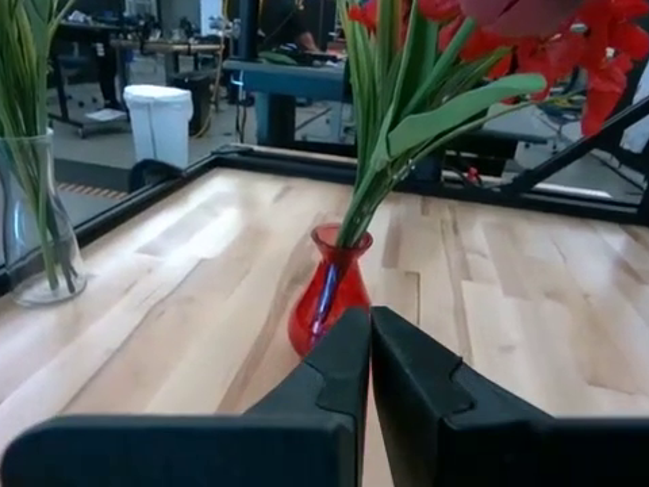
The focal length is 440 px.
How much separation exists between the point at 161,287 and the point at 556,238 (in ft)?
1.674

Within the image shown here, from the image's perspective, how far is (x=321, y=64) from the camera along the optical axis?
110.9 centimetres

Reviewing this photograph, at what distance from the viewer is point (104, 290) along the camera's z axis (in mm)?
397

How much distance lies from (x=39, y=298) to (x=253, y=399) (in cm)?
21.1

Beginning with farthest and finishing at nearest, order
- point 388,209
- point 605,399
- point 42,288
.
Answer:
point 388,209 → point 42,288 → point 605,399

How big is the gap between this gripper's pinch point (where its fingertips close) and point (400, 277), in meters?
0.362

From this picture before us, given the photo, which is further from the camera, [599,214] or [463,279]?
[599,214]

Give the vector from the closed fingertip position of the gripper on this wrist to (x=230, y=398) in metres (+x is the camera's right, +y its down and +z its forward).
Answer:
(-0.075, 0.085, 0.186)

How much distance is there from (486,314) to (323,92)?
77.4 cm

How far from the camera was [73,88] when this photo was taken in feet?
14.713

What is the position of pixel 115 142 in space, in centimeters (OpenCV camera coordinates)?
(-183.4, -88.4, 384.8)

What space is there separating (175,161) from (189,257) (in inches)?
117.92

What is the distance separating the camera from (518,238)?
23.06 inches

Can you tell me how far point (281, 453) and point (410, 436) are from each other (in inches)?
1.68

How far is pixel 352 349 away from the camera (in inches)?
3.11

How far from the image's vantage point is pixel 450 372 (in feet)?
0.229

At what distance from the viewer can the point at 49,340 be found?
33.1cm

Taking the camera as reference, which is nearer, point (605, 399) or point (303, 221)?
point (605, 399)

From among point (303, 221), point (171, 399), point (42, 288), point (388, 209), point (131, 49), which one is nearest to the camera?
point (171, 399)

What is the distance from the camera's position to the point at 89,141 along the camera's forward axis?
3818mm

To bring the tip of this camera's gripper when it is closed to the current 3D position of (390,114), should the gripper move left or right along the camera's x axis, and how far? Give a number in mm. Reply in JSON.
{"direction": "right", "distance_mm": 22}

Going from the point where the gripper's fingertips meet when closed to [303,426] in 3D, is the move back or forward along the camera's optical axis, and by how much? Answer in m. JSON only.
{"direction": "back", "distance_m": 0.075}

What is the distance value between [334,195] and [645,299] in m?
0.418

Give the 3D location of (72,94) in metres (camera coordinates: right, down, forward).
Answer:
(-2.599, -1.539, 4.509)

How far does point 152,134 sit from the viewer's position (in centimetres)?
313.0

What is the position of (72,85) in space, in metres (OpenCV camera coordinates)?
(-2.580, -1.611, 4.476)

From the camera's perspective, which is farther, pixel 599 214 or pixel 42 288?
pixel 599 214
